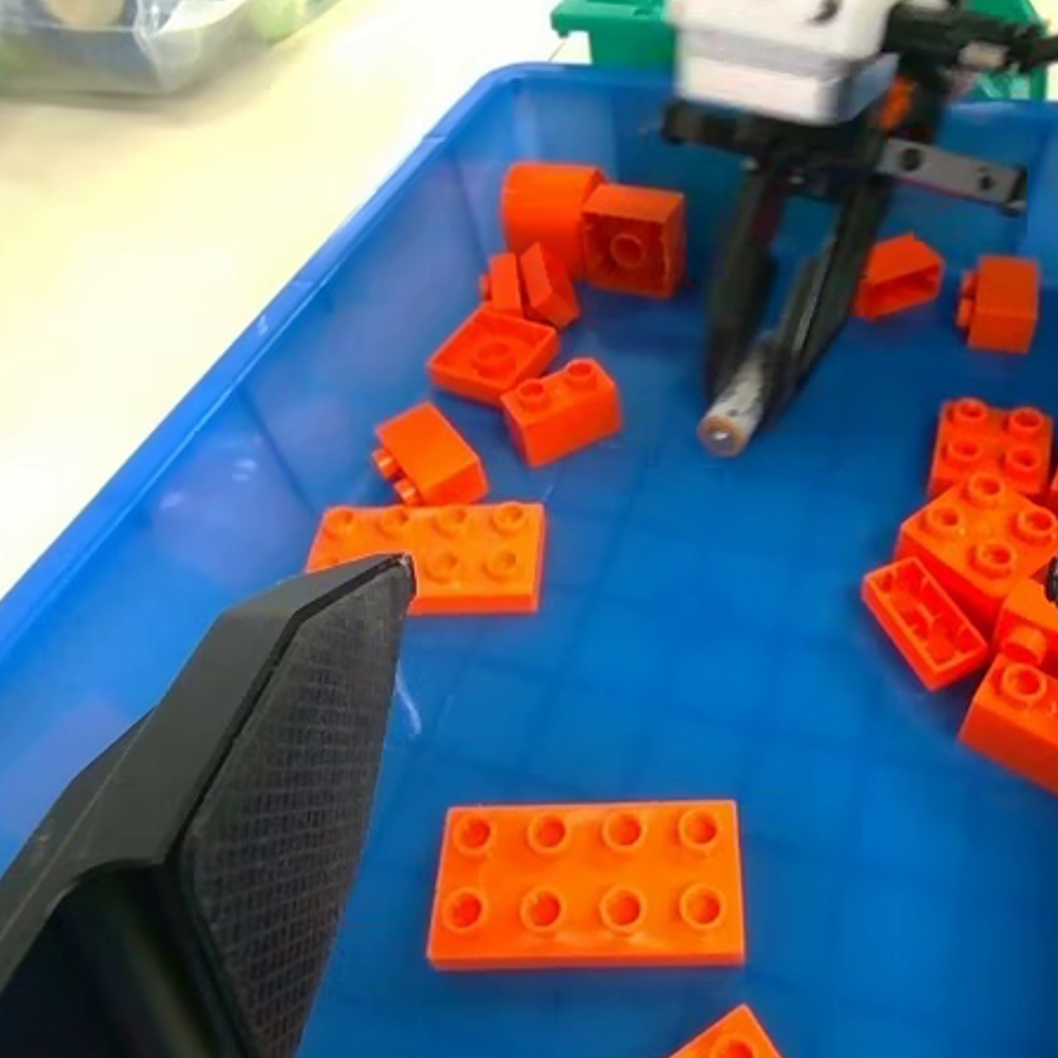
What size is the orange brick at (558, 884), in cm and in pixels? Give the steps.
Actual span ≈ 6.0 cm
Edges: (435, 886), (738, 882)
Span in pixels = sqrt((738 - 435)^2 + (886 - 882)^2) = 303 px
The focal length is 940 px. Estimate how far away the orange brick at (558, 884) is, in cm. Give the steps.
Depth = focal length * actual span / span in pixels = 940 * 6.0 / 303 = 18.6 cm
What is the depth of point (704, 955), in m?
0.17
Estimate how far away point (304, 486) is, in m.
0.25
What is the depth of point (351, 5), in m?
0.55
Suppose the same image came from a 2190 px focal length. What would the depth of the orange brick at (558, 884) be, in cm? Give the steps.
Depth = focal length * actual span / span in pixels = 2190 * 6.0 / 303 = 43.4 cm
